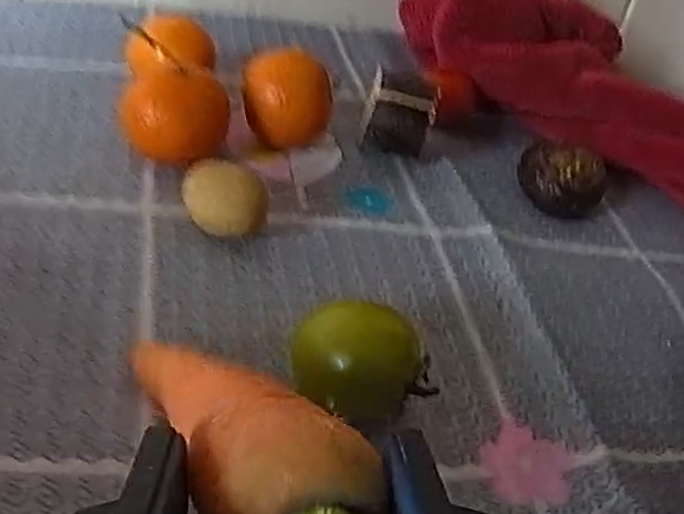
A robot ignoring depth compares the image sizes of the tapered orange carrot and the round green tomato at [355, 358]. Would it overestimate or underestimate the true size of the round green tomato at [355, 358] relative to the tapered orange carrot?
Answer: underestimate
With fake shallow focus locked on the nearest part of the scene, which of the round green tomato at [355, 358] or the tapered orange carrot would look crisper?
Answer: the tapered orange carrot
